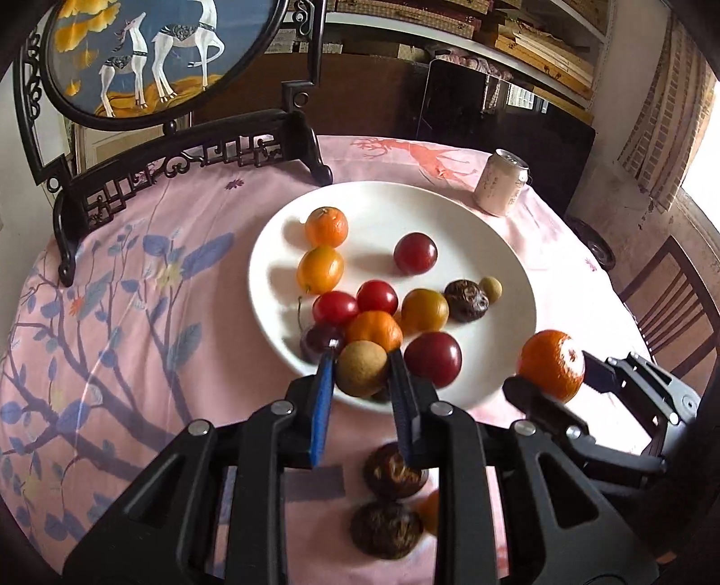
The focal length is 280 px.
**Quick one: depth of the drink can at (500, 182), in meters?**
~0.327 meters

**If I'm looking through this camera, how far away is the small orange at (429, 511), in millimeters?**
~117 millimeters

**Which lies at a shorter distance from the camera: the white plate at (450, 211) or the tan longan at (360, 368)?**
the tan longan

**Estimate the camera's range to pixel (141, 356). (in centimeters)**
~16.7 centimeters

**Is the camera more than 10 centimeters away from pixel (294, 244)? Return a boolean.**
true

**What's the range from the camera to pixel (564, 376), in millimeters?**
~105 millimeters

